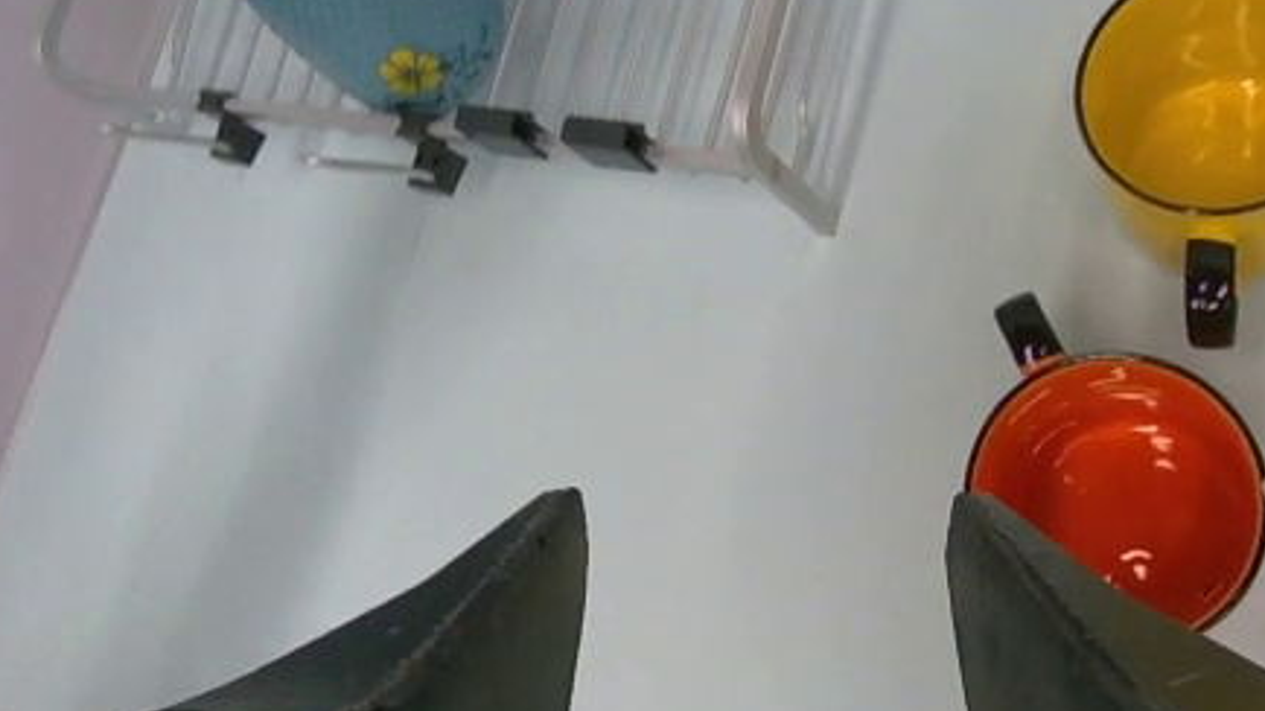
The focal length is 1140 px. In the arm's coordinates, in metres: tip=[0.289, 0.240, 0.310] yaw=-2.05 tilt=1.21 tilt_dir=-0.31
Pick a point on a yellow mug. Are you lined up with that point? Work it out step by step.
Yellow mug: pixel (1231, 80)
Spot straight below the gripper: (1104, 641)
Error right in the image ≈ 0.065 m
Error up in the image ≈ 0.194 m
Image right, in the arm's axes = (cos(yaw), sin(yaw)) = (cos(-2.05), sin(-2.05)) = (-0.461, -0.887)
Image up, in the arm's axes = (-sin(yaw), cos(yaw)) = (0.887, -0.461)
Move = error right * image right + error up * image up = 0.065 * (-0.461, -0.887) + 0.194 * (0.887, -0.461) = (0.142, -0.147) m
Goal = tip + move = (0.289, 0.240) + (0.142, -0.147) = (0.431, 0.093) m
Length of the move = sqrt(0.142^2 + (-0.147)^2) = 0.204 m
Lined up (within 0.02 m)? 0.204 >= 0.02, so no
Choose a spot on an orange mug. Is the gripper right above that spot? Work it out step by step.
Orange mug: pixel (1114, 453)
Spot straight below the gripper: (1104, 641)
Error right in the image ≈ 0.011 m
Error up in the image ≈ 0.064 m
Image right, in the arm's axes = (cos(yaw), sin(yaw)) = (cos(-2.05), sin(-2.05)) = (-0.461, -0.887)
Image up, in the arm's axes = (-sin(yaw), cos(yaw)) = (0.887, -0.461)
Move = error right * image right + error up * image up = 0.011 * (-0.461, -0.887) + 0.064 * (0.887, -0.461) = (0.052, -0.039) m
Goal = tip + move = (0.289, 0.240) + (0.052, -0.039) = (0.341, 0.201) m
Length of the move = sqrt(0.052^2 + (-0.039)^2) = 0.065 m
Lined up (within 0.02 m)? 0.065 >= 0.02, so no
